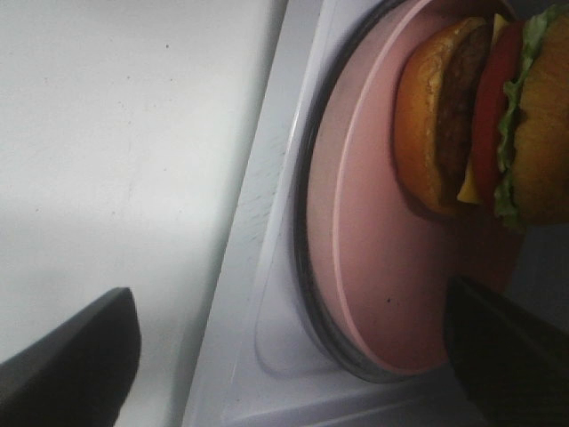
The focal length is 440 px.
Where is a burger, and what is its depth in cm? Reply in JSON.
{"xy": [481, 120], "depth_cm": 20.3}
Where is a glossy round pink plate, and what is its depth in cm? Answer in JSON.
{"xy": [384, 257], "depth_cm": 26.0}
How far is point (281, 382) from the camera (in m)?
0.23
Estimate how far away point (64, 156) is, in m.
0.19
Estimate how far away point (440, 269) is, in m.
0.29
